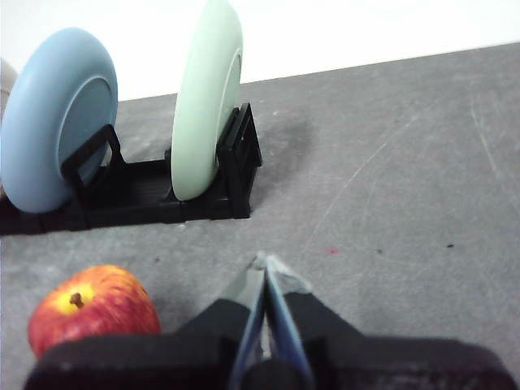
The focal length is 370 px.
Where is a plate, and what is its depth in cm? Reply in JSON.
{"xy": [63, 93], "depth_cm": 32.9}
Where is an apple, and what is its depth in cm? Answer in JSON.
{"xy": [103, 300], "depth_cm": 21.6}
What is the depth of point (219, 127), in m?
0.324
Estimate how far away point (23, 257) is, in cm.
38.0
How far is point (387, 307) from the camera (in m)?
0.252
